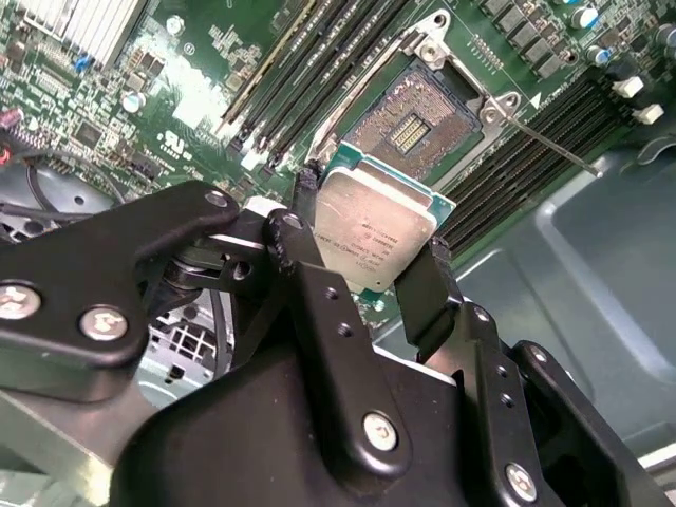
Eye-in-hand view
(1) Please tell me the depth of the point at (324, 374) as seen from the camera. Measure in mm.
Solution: 68
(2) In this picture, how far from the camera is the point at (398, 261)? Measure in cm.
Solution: 15.3
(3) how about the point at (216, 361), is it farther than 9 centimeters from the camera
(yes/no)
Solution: Yes.
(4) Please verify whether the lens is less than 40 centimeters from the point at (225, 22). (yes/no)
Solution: Yes.
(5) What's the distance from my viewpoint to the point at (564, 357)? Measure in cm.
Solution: 18.6
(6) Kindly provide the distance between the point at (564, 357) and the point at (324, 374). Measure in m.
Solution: 0.160
